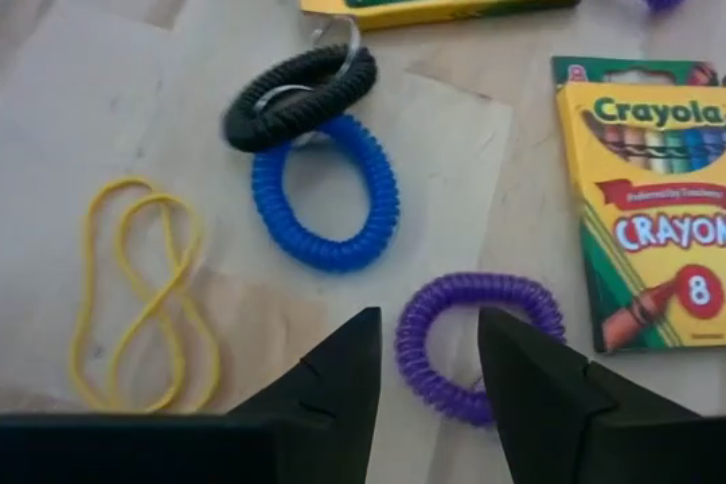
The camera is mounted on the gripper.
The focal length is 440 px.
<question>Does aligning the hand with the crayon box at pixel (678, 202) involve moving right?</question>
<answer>yes</answer>
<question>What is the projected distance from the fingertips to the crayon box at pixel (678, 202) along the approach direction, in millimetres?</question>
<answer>49 millimetres</answer>
